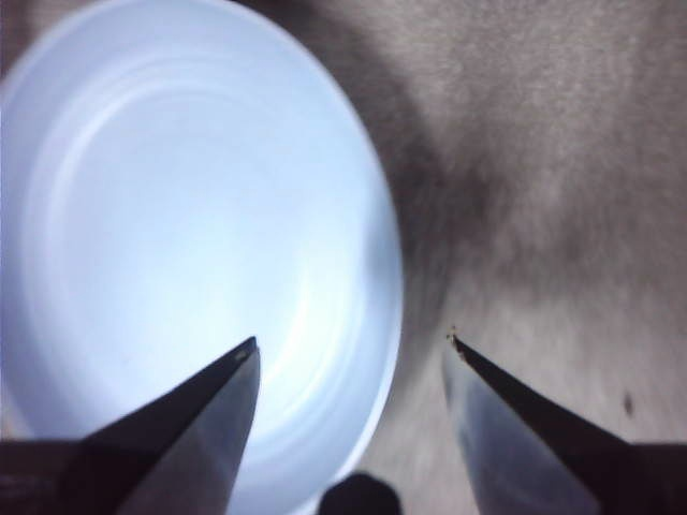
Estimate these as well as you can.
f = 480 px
gap fingertips the plate at (194, 235) (cm) ... 10.6
